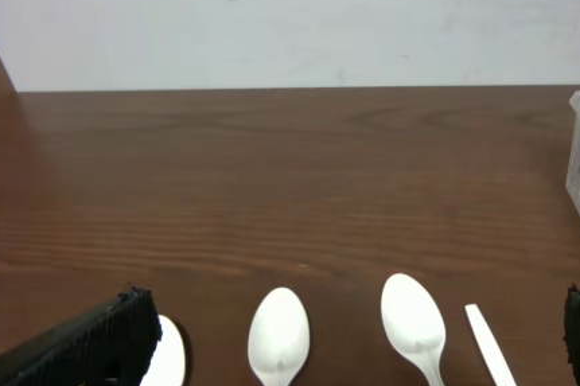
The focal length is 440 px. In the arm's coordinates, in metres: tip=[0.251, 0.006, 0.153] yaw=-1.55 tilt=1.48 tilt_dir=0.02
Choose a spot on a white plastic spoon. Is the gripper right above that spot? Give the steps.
White plastic spoon: pixel (413, 324)
Spot straight below the gripper: below the image
Offset right in the image ≈ 0.033 m
Offset up in the image ≈ 0.114 m
Image right, in the arm's axes = (cos(yaw), sin(yaw)) = (cos(-1.55), sin(-1.55)) = (0.021, -1.000)
Image up, in the arm's axes = (-sin(yaw), cos(yaw)) = (1.000, 0.021)
Move = offset right · image right + offset up · image up = 0.033 · (0.021, -1.000) + 0.114 · (1.000, 0.021) = (0.115, -0.031) m
New position = tip + move = (0.251, 0.006) + (0.115, -0.031) = (0.366, -0.025) m
Length of the move = √(0.115² + (-0.031)²) = 0.119 m
Lined up (within 0.02 m)? 0.119 ≥ 0.02, so no
